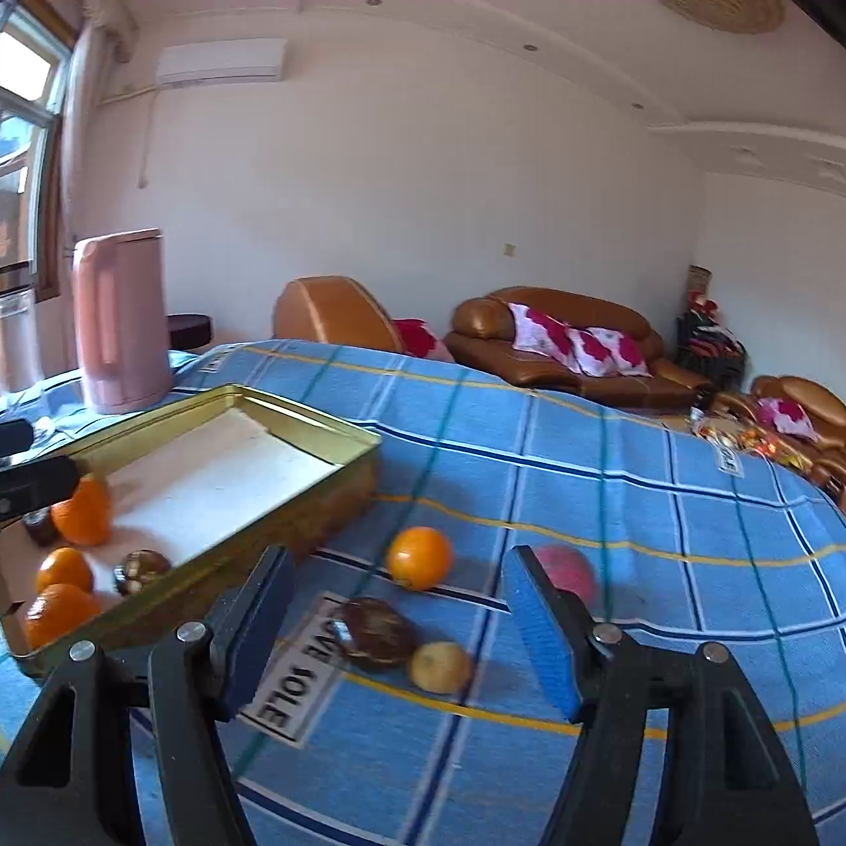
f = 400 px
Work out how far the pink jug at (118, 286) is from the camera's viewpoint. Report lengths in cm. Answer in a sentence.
From the look of it, the pink jug at (118, 286) is 35.0 centimeters from the camera.
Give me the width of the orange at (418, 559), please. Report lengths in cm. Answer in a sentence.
To fit around the orange at (418, 559), the fingers should spread 3.7 centimeters.
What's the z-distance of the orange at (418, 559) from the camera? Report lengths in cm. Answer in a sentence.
The range from the camera to the orange at (418, 559) is 22.1 centimeters.
